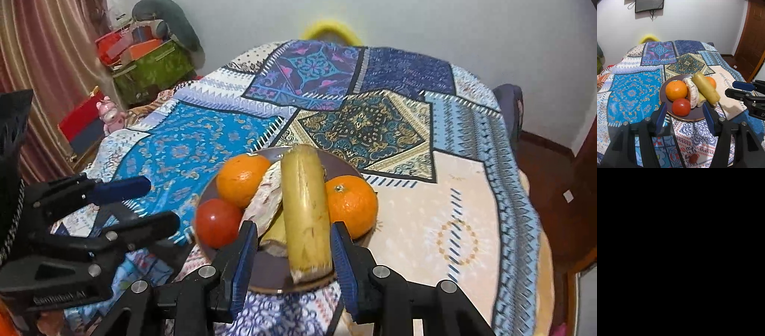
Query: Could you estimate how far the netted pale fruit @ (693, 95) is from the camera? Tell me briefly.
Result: Estimated at 20.8 centimetres.
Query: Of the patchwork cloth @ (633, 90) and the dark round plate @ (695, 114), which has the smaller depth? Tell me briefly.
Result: The dark round plate is closest.
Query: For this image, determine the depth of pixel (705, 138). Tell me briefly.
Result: That's 17.2 centimetres.
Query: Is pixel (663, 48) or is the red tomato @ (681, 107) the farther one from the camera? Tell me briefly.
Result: I think pixel (663, 48).
